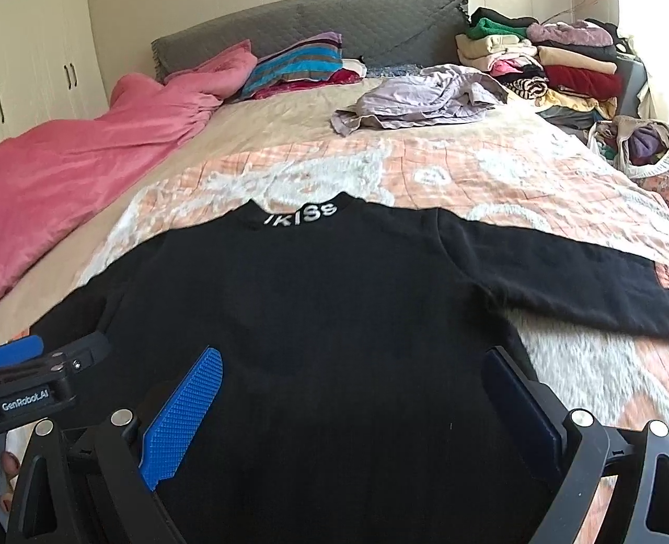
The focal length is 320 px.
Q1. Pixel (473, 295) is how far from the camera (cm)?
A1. ~24.6 centimetres

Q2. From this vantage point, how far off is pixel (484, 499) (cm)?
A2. ~13.5 centimetres

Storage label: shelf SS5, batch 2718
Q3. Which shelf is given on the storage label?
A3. Shelf SS5

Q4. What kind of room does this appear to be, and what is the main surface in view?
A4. It appears to be a bedroom, and the main surface is a bed.

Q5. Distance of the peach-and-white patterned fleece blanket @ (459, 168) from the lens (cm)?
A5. ~47.7 centimetres

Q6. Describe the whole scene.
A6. A black long-sleeved top with white lettering at the neck is spread out on a bed covered with a patterned peach and white blanket. Behind it are a crumpled greyish garment, a pink cover, a striped pillow and a tall pile of folded clothes near a grey headboard. Black gripper parts, some with blue textured pads, reach in from the bottom of the picture.

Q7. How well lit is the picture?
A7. It is brightly lit, with what looks like daylight coming from the right.

